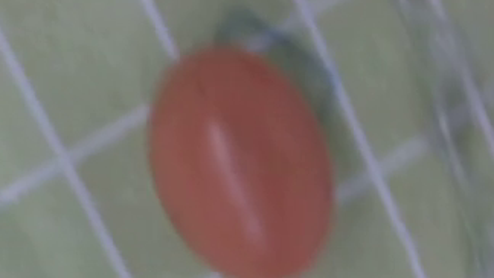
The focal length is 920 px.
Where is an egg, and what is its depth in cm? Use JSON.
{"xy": [244, 165], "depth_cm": 21.6}
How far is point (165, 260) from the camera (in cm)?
25.5
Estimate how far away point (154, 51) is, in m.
0.25
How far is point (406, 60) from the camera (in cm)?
27.6
